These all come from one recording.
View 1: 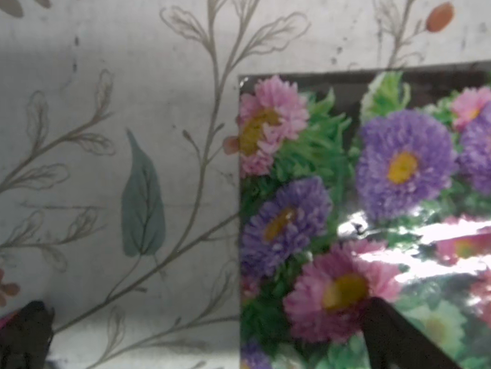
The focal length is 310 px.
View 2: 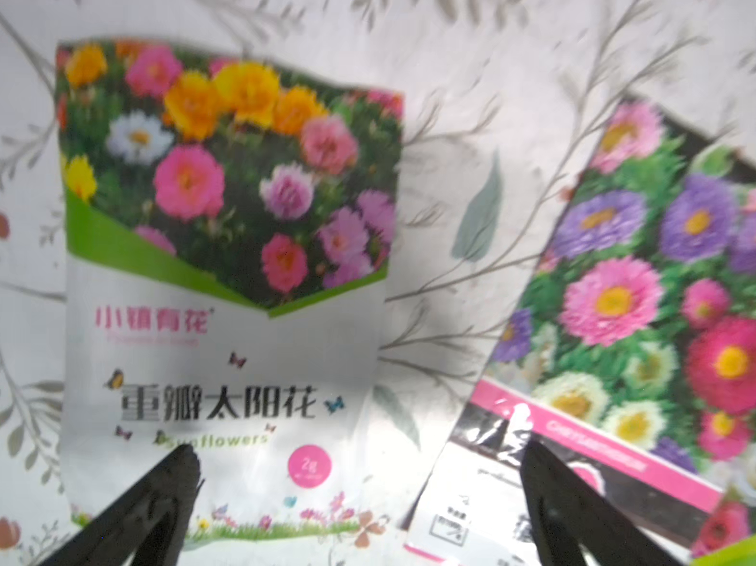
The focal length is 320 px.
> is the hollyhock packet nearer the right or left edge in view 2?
left
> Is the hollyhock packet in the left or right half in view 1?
right
